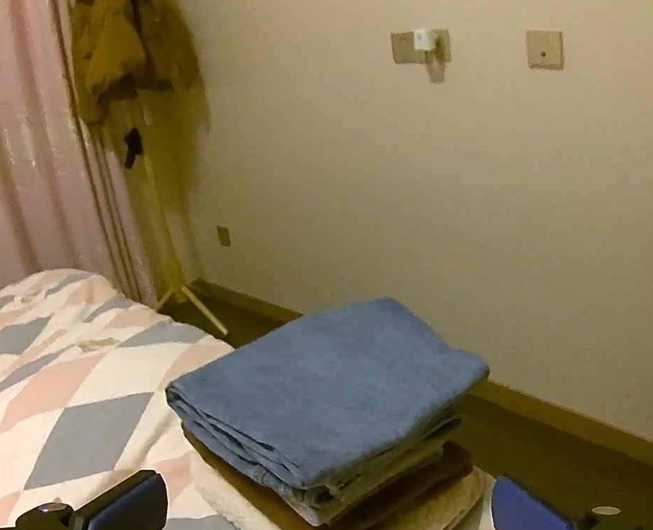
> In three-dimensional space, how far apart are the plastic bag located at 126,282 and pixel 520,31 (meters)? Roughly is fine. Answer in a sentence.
There isn't a plastic bag in this view.
